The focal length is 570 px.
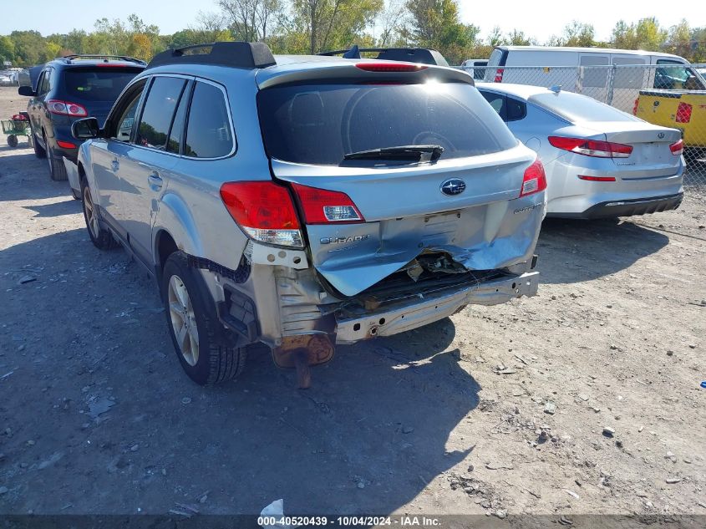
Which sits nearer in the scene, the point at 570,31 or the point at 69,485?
the point at 69,485

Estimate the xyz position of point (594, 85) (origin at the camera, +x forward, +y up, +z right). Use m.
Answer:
(13.70, 4.30, 5.80)

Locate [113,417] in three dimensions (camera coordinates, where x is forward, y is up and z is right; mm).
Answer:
(3436, -922, -1446)

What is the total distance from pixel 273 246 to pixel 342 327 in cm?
53

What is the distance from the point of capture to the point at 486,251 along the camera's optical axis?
3.37 meters

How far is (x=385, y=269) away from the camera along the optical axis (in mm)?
2910

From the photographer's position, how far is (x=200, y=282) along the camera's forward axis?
10.8ft

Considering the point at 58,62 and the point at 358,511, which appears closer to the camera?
the point at 358,511

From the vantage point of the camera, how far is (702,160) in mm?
11039

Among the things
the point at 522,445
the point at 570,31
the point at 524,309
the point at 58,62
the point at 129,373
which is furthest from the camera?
the point at 570,31

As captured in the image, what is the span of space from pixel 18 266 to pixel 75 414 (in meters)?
3.24

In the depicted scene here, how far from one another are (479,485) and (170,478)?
1.57 metres

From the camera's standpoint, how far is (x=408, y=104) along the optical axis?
3.28 m

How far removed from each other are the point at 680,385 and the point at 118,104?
493 cm

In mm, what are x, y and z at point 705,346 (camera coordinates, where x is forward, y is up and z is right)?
(4289, -616, 2654)

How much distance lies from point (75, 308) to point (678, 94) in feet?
37.4

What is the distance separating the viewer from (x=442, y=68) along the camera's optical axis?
3594 millimetres

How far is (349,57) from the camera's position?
3.91 m

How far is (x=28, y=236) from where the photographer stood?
7062 millimetres

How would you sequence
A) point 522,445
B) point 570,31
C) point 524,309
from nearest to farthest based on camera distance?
point 522,445 → point 524,309 → point 570,31

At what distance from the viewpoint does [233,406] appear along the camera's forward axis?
3531 millimetres

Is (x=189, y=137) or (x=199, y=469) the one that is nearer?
(x=199, y=469)

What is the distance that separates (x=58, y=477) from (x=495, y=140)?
3.11 meters
